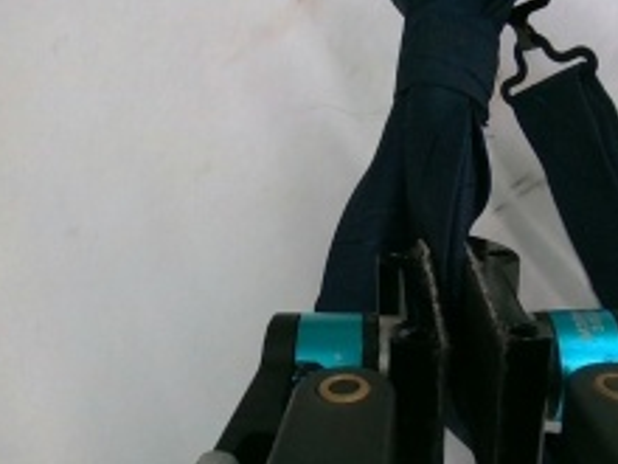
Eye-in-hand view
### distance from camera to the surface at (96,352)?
about 17.1 centimeters

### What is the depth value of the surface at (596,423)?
about 6.1 centimeters

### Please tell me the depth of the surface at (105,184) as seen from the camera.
about 19.5 centimeters

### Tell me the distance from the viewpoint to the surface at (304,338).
about 8.6 centimeters

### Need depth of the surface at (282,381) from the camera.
about 8.1 centimeters

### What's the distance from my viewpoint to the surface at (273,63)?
about 19.7 centimeters

